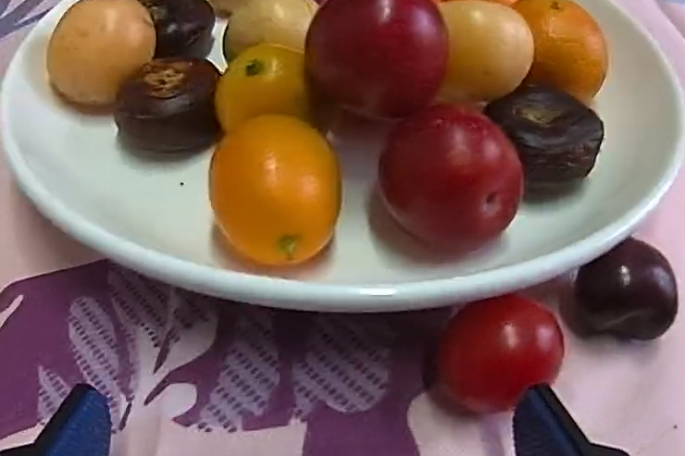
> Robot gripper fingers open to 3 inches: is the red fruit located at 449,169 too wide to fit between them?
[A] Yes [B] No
B
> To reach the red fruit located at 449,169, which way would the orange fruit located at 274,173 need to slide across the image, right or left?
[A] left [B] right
B
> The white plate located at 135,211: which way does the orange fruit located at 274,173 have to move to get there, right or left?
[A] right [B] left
B
